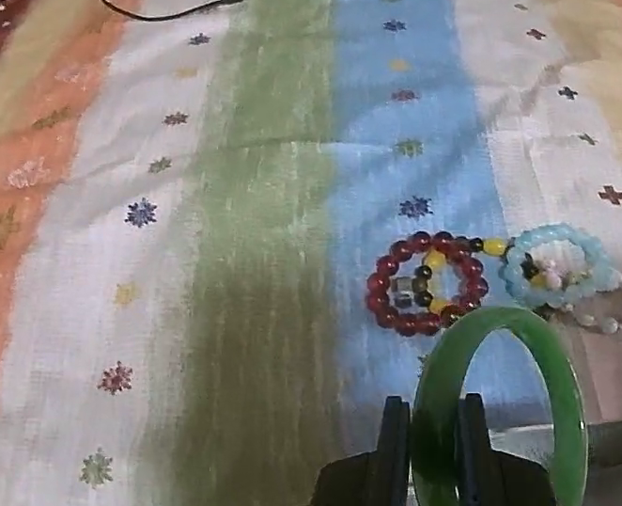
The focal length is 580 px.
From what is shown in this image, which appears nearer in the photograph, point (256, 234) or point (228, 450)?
point (228, 450)

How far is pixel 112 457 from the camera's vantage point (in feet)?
0.944

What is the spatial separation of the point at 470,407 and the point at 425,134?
337 mm

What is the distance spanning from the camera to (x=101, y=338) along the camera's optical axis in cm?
33.8

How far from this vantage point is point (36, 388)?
319 mm

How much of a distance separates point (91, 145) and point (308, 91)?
0.614 feet

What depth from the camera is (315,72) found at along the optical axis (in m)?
0.485

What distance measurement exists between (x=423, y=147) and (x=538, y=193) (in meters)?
0.092

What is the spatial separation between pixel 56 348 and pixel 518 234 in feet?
0.999

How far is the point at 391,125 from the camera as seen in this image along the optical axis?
43.3 centimetres

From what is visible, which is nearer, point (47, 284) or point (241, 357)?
point (241, 357)

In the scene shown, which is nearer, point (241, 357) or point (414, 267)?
point (241, 357)

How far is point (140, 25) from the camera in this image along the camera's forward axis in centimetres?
56.3

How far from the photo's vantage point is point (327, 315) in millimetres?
336

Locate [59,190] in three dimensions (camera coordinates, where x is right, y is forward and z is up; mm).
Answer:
(-200, 423, 49)

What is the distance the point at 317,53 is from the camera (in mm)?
502

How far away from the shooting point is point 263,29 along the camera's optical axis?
53.5 cm

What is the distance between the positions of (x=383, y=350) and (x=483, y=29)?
0.355 meters

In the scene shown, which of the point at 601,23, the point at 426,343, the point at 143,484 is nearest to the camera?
the point at 143,484

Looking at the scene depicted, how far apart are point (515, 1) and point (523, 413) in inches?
17.72

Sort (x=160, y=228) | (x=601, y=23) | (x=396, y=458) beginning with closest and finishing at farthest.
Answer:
(x=396, y=458)
(x=160, y=228)
(x=601, y=23)

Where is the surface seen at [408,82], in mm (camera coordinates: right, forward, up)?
(78, 466, 144)

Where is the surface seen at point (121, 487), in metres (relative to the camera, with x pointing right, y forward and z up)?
(-0.105, 0.276, -0.120)
